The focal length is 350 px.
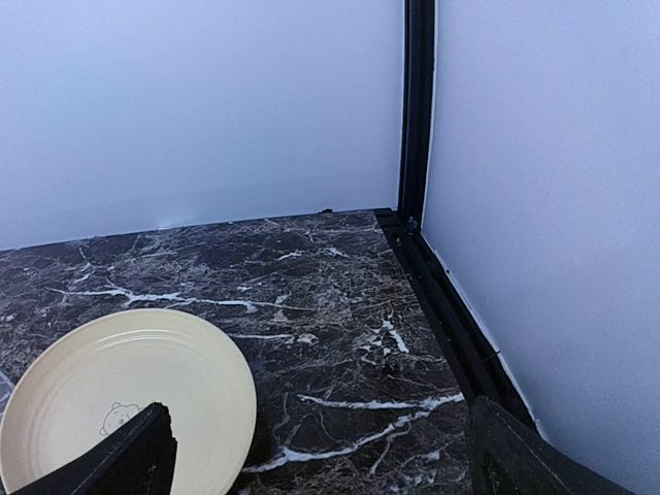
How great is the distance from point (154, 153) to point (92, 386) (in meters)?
0.314

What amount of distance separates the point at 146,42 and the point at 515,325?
508mm

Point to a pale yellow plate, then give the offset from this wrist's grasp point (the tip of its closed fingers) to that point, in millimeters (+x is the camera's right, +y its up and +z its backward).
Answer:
(125, 386), offset (-150, -54, -135)

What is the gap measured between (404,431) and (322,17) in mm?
435

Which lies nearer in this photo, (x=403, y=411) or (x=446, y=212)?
(x=403, y=411)

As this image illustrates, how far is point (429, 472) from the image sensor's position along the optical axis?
179mm

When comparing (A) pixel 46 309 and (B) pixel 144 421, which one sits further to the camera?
(A) pixel 46 309

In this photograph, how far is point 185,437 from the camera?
0.195m

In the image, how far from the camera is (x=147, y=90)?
1.260 ft

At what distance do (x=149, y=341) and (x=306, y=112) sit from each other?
12.85 inches

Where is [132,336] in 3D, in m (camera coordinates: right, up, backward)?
(-0.155, -0.073, -0.258)

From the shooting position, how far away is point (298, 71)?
400 mm

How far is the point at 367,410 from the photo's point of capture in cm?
22.3

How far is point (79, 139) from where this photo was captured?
0.399 metres

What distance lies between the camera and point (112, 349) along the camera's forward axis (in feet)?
0.818

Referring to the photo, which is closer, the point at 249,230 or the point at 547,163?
the point at 547,163

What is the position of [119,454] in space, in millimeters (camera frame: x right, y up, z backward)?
(-48, -49, -65)

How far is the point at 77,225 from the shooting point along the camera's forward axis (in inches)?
18.13
